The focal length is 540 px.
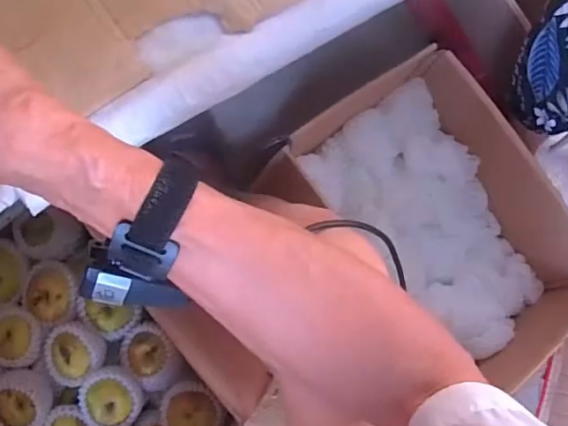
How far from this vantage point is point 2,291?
0.611 m

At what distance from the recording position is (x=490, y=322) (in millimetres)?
704

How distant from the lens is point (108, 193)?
0.258m

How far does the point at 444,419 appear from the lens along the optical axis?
0.845 feet

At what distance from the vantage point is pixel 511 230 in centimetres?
76.5

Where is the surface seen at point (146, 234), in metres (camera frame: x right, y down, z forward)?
(-0.069, 0.009, 0.268)

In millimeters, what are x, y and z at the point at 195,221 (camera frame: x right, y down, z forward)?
(-45, 4, 273)

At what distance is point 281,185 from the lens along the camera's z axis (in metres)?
0.633

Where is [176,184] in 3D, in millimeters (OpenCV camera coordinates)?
(-54, -15, 267)

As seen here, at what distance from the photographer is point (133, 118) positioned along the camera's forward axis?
41.7 centimetres

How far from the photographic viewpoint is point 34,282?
0.625m

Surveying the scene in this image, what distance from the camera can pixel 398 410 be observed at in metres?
0.288

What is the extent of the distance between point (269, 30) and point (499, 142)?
1.281 ft
